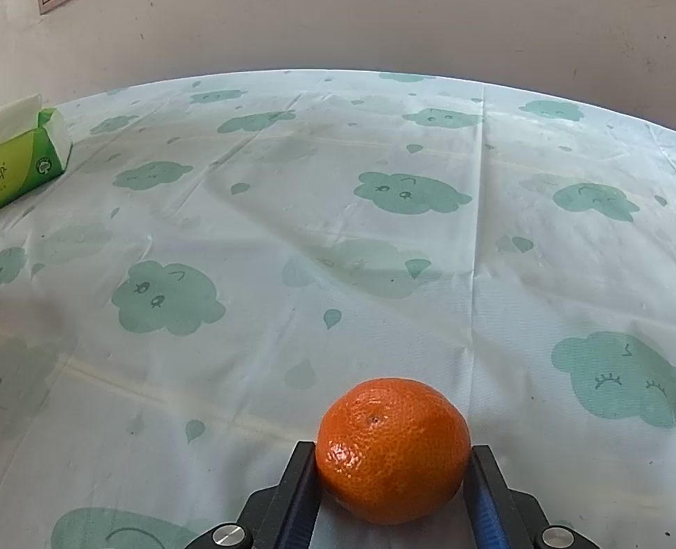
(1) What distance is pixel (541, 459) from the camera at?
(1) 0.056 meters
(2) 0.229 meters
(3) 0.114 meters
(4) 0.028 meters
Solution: 3
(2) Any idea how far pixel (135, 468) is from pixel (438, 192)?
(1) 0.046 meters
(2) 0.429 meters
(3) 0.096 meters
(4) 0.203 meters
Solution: 4
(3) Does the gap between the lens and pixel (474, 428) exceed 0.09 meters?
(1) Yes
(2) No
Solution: 1
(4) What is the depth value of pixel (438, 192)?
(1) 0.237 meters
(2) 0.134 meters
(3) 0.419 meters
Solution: 1
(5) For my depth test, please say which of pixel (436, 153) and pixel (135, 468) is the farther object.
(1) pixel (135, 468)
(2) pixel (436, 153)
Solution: 2
